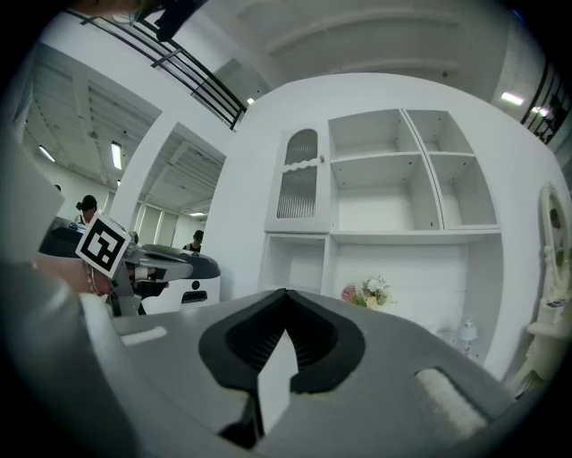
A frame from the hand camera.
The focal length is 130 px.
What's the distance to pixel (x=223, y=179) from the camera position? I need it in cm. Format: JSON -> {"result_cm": 149}
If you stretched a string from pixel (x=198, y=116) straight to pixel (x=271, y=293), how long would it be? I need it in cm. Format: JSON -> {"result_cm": 207}
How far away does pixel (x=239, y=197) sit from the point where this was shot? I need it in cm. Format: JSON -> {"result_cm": 121}
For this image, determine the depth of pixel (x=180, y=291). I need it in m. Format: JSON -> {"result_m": 0.55}
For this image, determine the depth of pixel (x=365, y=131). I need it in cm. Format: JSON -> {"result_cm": 62}
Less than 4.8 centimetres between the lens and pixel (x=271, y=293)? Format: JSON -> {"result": false}
